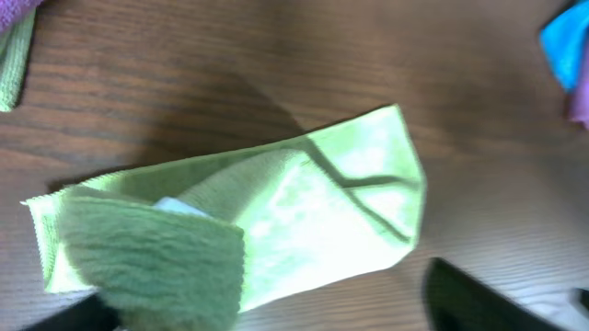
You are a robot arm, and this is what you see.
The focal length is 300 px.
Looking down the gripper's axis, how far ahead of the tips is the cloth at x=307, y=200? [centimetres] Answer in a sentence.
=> Measured along the approach axis, the fingertips are short of the cloth at x=307, y=200 by 12.5 centimetres.
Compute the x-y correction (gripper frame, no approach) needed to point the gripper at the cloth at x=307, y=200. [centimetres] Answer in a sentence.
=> Move the gripper 0.9 centimetres to the right and 5.4 centimetres down.
